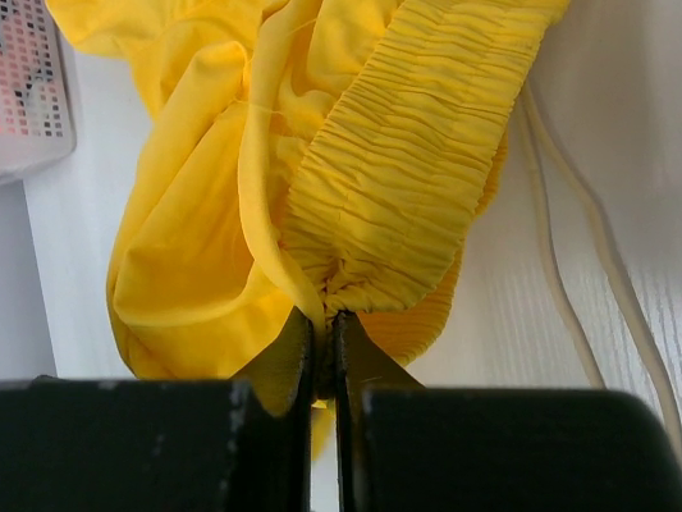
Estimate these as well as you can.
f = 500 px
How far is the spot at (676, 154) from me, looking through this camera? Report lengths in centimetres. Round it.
Roughly 22 cm.
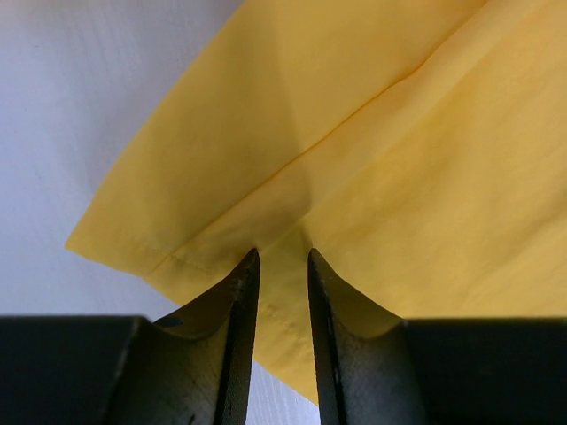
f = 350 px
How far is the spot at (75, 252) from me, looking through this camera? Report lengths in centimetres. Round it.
Roughly 15 cm.
